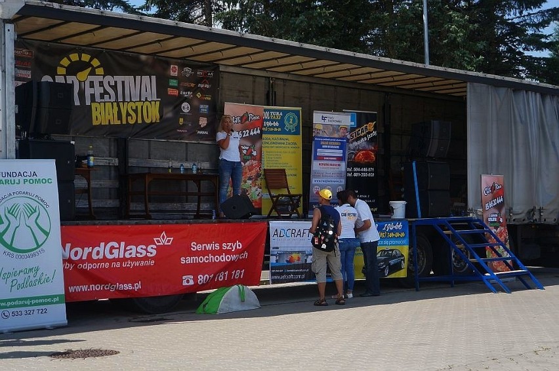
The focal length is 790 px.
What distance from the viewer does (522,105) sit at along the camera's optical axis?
627 inches

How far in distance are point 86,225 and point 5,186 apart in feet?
3.95

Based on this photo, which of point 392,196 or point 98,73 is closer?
point 98,73

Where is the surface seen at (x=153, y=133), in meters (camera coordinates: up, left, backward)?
(0.89, 2.17, -13.51)

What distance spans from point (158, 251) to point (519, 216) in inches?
320

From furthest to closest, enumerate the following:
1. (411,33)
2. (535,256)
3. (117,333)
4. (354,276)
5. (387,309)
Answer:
(411,33)
(535,256)
(354,276)
(387,309)
(117,333)

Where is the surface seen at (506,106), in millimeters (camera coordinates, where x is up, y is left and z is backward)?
(1567, -4493, -15617)

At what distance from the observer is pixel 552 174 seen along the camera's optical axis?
16.5 m

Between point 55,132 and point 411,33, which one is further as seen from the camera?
point 411,33

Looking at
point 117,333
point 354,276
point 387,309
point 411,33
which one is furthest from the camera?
point 411,33

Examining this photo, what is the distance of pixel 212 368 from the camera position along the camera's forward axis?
22.8 feet

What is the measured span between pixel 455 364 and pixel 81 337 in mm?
4118

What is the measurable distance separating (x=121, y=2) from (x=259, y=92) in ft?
55.4

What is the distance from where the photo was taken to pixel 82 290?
998 cm

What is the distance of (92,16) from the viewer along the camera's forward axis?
10.2 m

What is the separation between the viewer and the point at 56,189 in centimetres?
956

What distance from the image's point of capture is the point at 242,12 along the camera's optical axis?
27.2m

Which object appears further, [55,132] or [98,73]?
[98,73]

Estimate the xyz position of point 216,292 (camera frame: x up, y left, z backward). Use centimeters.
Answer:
(-149, 87, -1099)

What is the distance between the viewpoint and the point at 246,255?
11789 millimetres

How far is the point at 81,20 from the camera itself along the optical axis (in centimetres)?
1016

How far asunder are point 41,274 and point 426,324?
467 cm

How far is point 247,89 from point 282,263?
4.09 m
